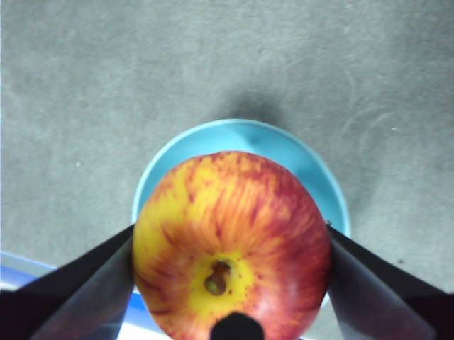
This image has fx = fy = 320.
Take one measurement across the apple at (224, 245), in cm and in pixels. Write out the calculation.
Physical size: about 6.2 cm
Endpoints: (133, 245), (330, 245)
Size in pixels = 330 - 133 = 197 px
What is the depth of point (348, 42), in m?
0.21
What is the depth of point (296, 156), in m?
0.18
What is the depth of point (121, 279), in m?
0.10
